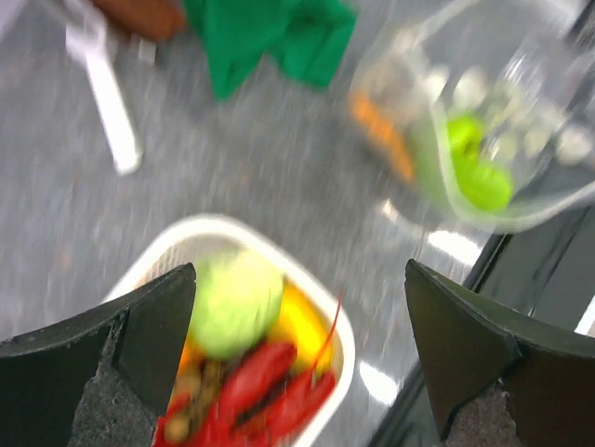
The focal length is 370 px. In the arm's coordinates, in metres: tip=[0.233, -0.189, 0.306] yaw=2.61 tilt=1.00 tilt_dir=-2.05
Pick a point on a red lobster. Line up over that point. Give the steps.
Red lobster: at (270, 363)
Going straight down, the gripper lands at: (321, 269)
Offset right in the image ≈ -0.040 m
Offset up in the image ≈ -0.079 m
Image right, in the arm's axes = (cos(yaw), sin(yaw)) = (cos(2.61), sin(2.61)) = (-0.862, 0.507)
Image up, in the arm's axes = (-sin(yaw), cos(yaw)) = (-0.507, -0.862)
Move = offset right × image right + offset up × image up = -0.040 × (-0.862, 0.507) + (-0.079) × (-0.507, -0.862) = (0.075, 0.048) m
Target = tip + move = (0.233, -0.189) + (0.075, 0.048) = (0.308, -0.141) m
Distance to move = √(0.075² + 0.048²) = 0.089 m
Lined up before the move (within 0.02 m)? 0.089 ≥ 0.02, so no
